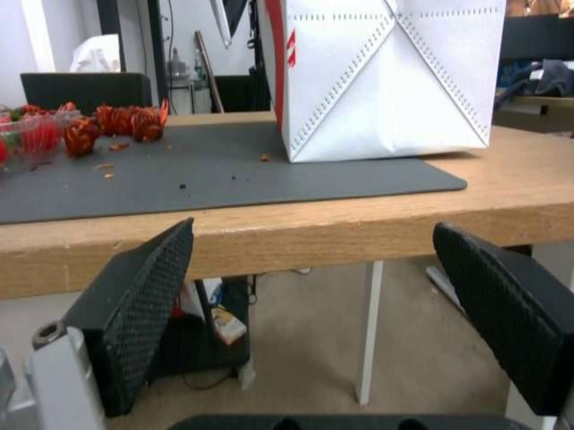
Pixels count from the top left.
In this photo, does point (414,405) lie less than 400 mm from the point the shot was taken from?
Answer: No
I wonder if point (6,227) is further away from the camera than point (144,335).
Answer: Yes
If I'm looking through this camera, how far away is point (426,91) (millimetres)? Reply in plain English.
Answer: Point (426,91) lies at roughly 265 mm from the camera.
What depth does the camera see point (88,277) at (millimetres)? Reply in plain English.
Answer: The camera depth at point (88,277) is 148 mm.
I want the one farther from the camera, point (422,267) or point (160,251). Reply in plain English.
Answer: Of point (422,267) and point (160,251), the more remote from the camera is point (422,267).
